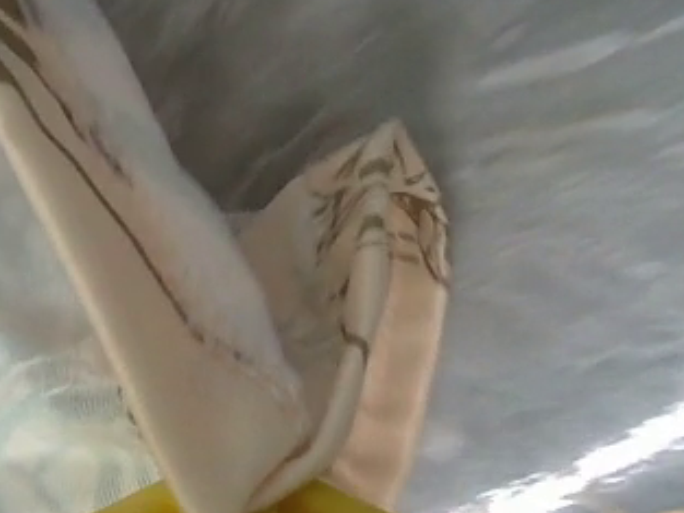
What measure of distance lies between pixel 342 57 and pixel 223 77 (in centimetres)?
2.4

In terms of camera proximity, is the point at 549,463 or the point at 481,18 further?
the point at 549,463

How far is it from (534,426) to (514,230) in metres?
0.04

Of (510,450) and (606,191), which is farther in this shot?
(510,450)

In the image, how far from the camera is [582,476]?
0.561 ft

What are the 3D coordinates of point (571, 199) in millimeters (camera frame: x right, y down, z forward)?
(39, -10, 153)

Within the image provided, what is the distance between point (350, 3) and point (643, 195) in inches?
2.33

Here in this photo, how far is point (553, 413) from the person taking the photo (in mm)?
168

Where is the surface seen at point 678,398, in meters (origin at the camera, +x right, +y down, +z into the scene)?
(0.058, 0.024, 0.160)

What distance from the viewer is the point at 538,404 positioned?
0.17 meters

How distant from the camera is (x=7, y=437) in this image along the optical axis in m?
0.17

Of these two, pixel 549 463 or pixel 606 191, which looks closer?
pixel 606 191

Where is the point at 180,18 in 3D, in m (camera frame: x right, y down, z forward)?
(-0.031, -0.046, 0.161)

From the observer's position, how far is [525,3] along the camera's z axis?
0.14m

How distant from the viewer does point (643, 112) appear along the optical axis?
14.5cm

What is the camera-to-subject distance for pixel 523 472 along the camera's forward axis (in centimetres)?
17.4

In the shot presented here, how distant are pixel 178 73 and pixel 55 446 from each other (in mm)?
80

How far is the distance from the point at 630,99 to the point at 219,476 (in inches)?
3.91

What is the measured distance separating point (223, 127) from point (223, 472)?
10.0 cm

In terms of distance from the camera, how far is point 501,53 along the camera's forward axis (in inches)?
5.80

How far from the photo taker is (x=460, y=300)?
0.543ft
